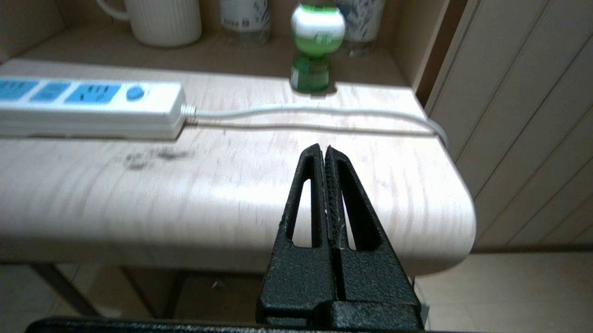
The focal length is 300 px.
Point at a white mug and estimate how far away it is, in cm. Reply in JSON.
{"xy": [165, 21], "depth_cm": 35.8}
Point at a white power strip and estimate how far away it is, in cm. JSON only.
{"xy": [52, 107], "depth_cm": 24.0}
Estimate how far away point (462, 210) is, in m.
0.24
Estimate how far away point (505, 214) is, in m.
0.85
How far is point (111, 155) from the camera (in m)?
0.26
